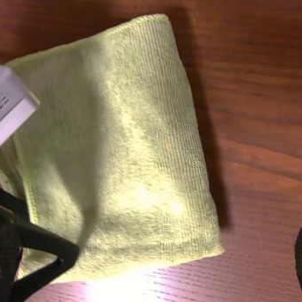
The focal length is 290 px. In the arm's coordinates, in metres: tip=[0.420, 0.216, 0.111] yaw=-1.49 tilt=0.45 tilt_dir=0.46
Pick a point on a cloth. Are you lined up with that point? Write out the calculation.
Cloth: at (113, 152)
Spot straight below the gripper: (181, 190)
Offset right in the image: about -0.049 m
Offset up in the image: about 0.026 m
Image right, in the arm's axes = (cos(yaw), sin(yaw)) = (cos(-1.49), sin(-1.49)) = (0.081, -0.997)
Image up, in the arm's axes = (-sin(yaw), cos(yaw)) = (0.997, 0.081)
Move = offset right * image right + offset up * image up = -0.049 * (0.081, -0.997) + 0.026 * (0.997, 0.081) = (0.022, 0.051) m
New position = tip + move = (0.420, 0.216) + (0.022, 0.051) = (0.442, 0.267) m
Length of the move = sqrt(0.022^2 + 0.051^2) = 0.056 m
Lined up (within 0.02 m)? 0.056 >= 0.02, so no
